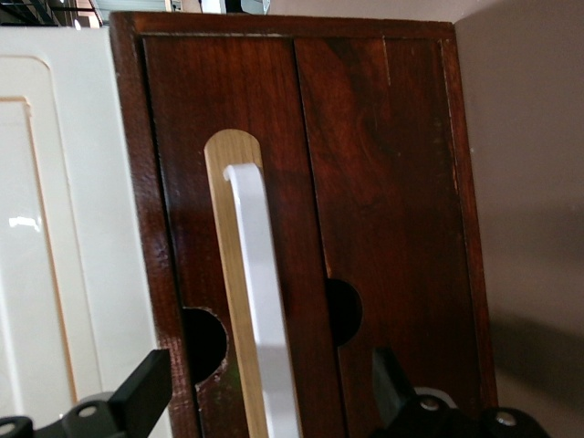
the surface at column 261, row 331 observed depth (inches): 6.5
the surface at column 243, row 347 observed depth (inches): 7.4
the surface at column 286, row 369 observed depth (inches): 6.6
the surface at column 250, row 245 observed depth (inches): 6.3
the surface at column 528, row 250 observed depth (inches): 7.9
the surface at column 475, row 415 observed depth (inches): 9.4
